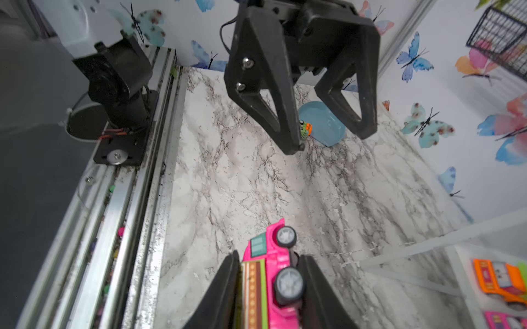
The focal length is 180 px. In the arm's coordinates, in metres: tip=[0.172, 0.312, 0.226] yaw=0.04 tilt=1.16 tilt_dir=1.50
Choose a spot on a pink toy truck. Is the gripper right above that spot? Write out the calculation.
Pink toy truck: at (271, 273)
Spot straight below the gripper: (266, 268)
Offset right in the image ≈ -0.001 m
Offset up in the image ≈ -0.005 m
Image right, in the arm's axes = (cos(yaw), sin(yaw)) = (cos(0.04), sin(0.04)) = (0.999, 0.040)
Image up, in the arm's axes = (-sin(yaw), cos(yaw)) = (-0.040, 0.999)
Move = offset right × image right + offset up × image up = -0.001 × (0.999, 0.040) + (-0.005) × (-0.040, 0.999) = (-0.001, -0.005) m
Goal = tip + move = (0.172, 0.312) + (-0.001, -0.005) = (0.171, 0.307) m
Length of the move = √((-0.001)² + (-0.005)²) = 0.005 m
Lined up (within 0.02 m)? 0.005 < 0.02, so yes
